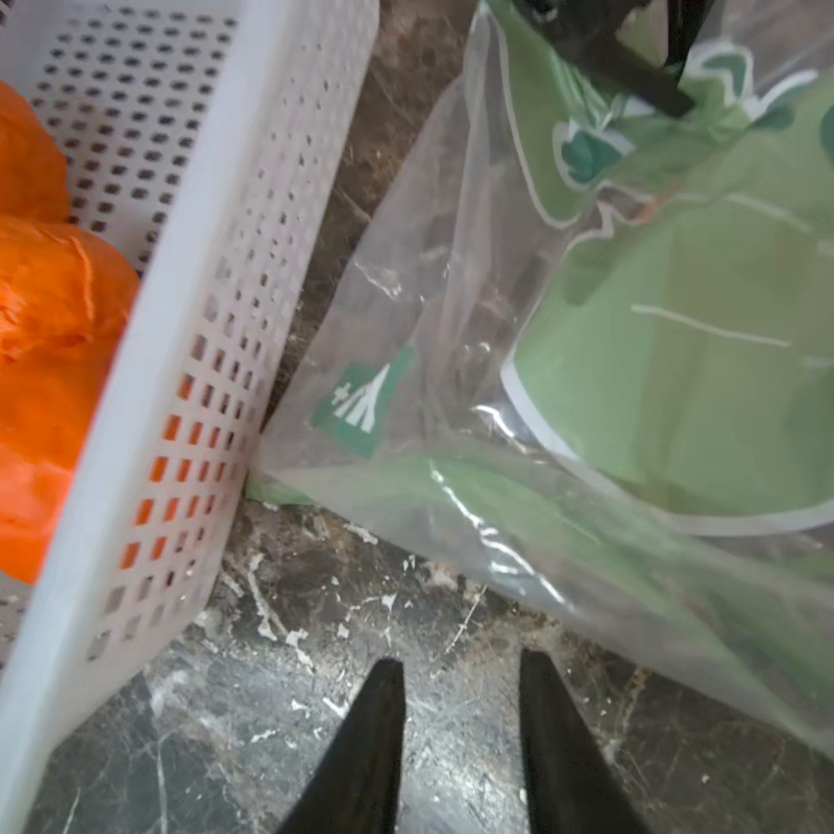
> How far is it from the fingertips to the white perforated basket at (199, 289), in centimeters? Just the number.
9.8
